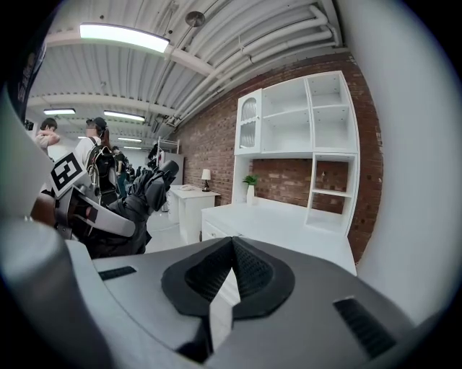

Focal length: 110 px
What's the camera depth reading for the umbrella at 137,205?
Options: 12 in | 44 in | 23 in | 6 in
6 in
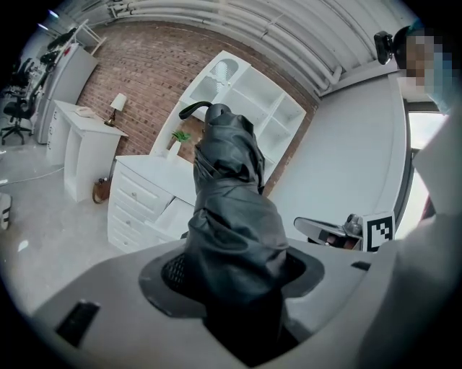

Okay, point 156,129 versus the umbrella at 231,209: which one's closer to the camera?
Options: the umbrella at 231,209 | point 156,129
the umbrella at 231,209
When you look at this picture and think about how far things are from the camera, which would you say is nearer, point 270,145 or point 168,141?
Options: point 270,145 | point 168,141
point 168,141
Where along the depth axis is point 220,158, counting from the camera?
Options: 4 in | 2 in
4 in
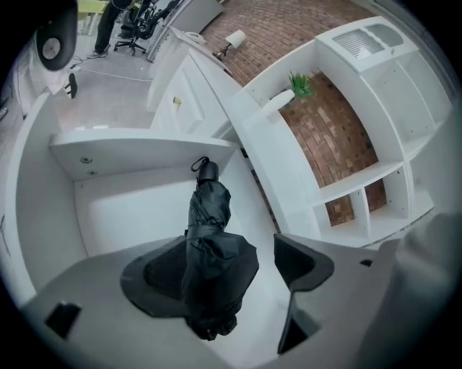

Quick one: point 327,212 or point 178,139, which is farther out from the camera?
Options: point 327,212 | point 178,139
point 327,212
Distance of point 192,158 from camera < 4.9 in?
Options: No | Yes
No
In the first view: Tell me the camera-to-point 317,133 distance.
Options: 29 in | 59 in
29 in
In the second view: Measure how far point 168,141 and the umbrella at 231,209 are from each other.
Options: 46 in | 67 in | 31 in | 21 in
46 in
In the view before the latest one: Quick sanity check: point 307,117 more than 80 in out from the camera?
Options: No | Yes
No
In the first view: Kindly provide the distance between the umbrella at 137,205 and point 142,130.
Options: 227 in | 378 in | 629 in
227 in
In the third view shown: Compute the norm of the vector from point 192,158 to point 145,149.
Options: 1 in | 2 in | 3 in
3 in
